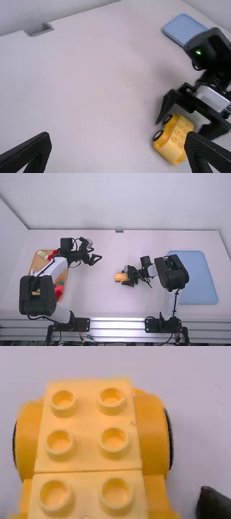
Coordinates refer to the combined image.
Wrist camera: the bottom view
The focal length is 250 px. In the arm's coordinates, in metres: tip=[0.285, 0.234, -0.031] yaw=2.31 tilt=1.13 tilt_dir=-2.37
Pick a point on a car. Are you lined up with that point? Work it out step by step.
Car: pixel (87, 471)
Going straight down, the gripper lands at: (91, 502)
Gap right in the image ~ 0.001 m
Gap up in the image ~ 0.000 m
Image right, in the arm's axes = (cos(yaw), sin(yaw)) = (cos(2.31), sin(2.31)) = (-0.674, 0.739)
Image up, in the arm's axes = (-sin(yaw), cos(yaw)) = (-0.739, -0.674)
Move = gap right * image right + gap up * image up = 0.001 * (-0.674, 0.739) + 0.000 * (-0.739, -0.674) = (-0.001, 0.001) m
Goal = tip + move = (0.285, 0.234) + (-0.001, 0.001) = (0.284, 0.235) m
Length of the move = sqrt((-0.001)**2 + 0.001**2) = 0.001 m
Lined up (within 0.02 m)? 0.001 < 0.02, so yes
